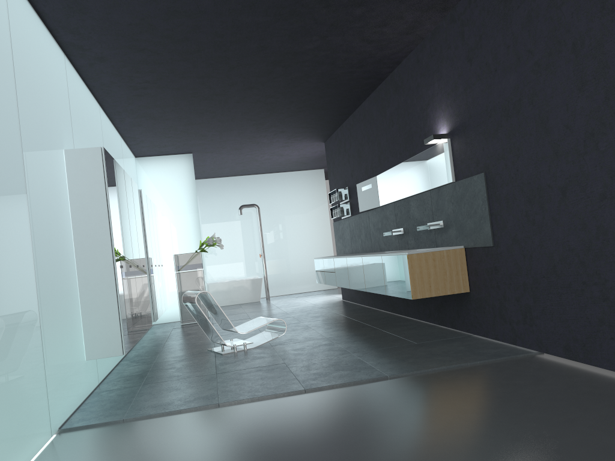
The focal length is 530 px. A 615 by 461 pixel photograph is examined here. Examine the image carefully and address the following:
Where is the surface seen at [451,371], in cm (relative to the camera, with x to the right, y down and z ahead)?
(133, 119, 489)

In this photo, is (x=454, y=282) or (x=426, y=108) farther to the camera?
(x=426, y=108)

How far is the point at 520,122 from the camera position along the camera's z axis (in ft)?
16.6

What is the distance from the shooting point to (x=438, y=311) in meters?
7.36

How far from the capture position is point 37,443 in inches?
152

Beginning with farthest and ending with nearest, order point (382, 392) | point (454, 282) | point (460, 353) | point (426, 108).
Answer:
point (426, 108) → point (454, 282) → point (460, 353) → point (382, 392)

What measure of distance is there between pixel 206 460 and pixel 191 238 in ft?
29.8

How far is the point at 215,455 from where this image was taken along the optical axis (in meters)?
3.43

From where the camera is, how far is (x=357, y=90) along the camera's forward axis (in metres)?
8.79

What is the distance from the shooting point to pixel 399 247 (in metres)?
8.50

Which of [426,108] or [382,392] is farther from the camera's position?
[426,108]

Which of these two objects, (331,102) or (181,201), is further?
(181,201)

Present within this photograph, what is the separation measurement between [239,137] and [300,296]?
5.56 meters

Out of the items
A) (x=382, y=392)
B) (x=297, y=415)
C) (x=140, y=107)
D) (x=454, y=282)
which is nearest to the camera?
(x=297, y=415)

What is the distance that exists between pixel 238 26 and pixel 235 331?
3822mm

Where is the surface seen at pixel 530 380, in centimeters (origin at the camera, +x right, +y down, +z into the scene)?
(180, 112, 432)

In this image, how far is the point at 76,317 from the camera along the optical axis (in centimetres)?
535

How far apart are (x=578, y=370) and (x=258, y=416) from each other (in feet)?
8.80

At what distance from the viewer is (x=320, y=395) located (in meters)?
4.58

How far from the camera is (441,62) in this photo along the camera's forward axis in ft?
21.2

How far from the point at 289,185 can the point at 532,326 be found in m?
11.9

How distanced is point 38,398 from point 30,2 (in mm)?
3536

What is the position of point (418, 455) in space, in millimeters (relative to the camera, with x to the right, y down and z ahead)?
(639, 1227, 3053)
